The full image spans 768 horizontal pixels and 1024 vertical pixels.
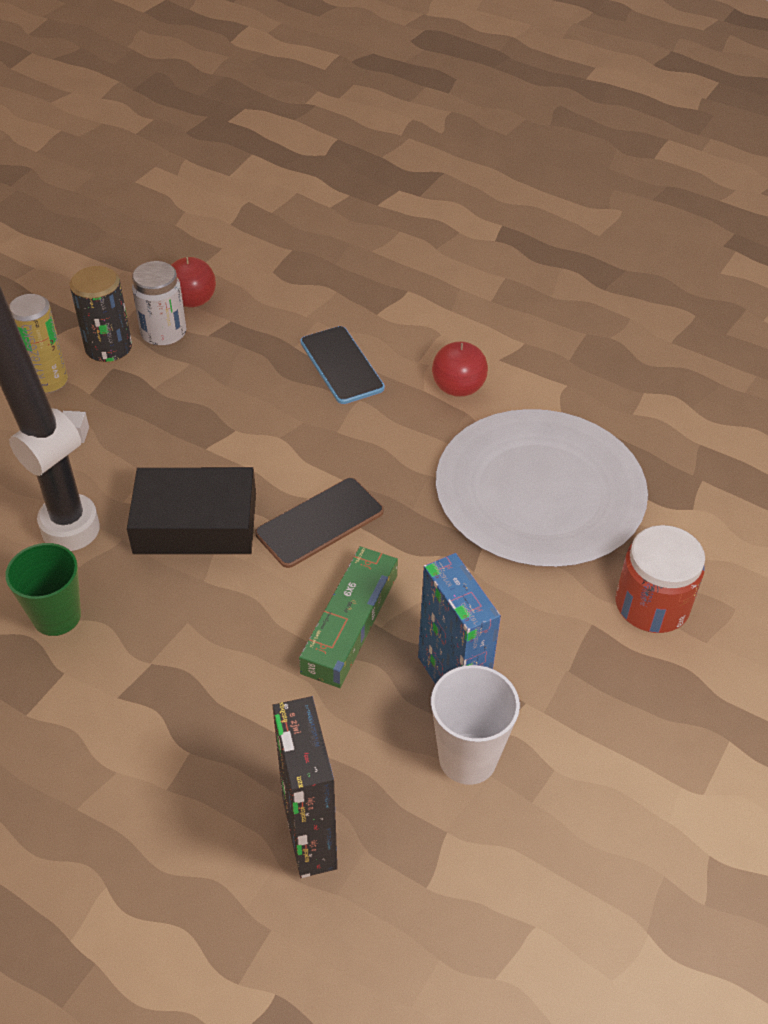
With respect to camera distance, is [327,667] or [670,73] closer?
[327,667]

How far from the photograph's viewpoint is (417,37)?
226.1 centimetres

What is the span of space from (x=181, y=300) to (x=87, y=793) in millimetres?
722

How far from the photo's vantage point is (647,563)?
1.305 metres

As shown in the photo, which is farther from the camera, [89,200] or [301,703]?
[89,200]

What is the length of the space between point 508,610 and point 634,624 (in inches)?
5.70

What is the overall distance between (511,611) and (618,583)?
12.9 cm

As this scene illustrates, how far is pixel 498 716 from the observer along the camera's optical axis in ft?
4.024

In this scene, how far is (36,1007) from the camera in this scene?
3.559 ft

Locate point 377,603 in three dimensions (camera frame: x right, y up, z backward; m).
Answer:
(-0.007, -0.105, -1.358)

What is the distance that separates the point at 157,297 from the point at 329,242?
0.344 m

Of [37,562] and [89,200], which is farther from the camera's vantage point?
[89,200]

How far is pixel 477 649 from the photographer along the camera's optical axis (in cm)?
119.9

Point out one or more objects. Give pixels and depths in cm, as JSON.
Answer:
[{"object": "phone", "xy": [342, 365], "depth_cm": 164.4}, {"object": "cup", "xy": [472, 715], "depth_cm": 125.0}]

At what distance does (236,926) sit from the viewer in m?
1.136

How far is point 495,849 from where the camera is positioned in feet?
3.907

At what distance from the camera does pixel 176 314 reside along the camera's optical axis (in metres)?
1.645

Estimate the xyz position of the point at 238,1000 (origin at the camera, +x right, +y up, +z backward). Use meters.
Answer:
(-0.134, -0.449, -1.091)
